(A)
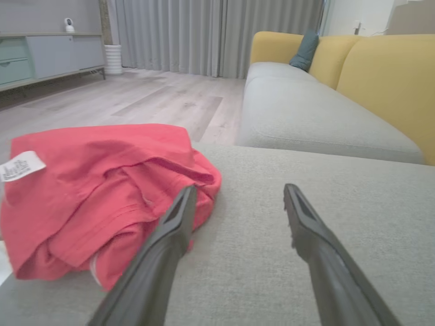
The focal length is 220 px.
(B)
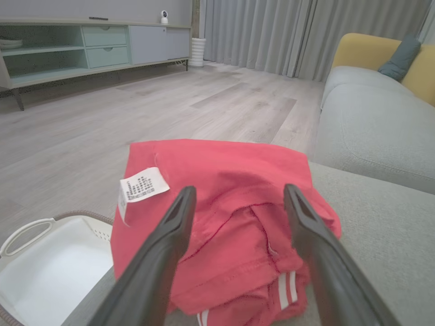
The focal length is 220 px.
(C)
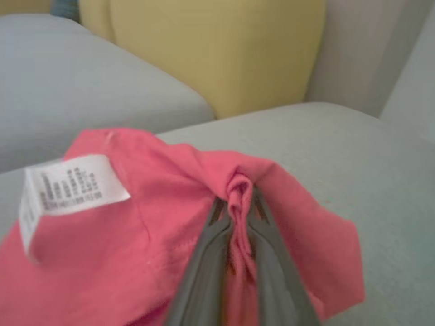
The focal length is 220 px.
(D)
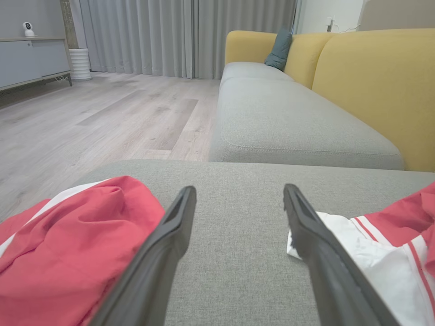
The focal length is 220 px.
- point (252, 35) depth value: 250.8 centimetres
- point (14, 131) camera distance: 147.7 centimetres
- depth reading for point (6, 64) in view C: 67.1 centimetres
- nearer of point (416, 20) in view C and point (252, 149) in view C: Point (252, 149) in view C
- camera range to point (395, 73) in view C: 60.5 centimetres
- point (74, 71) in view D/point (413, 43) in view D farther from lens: Point (74, 71) in view D
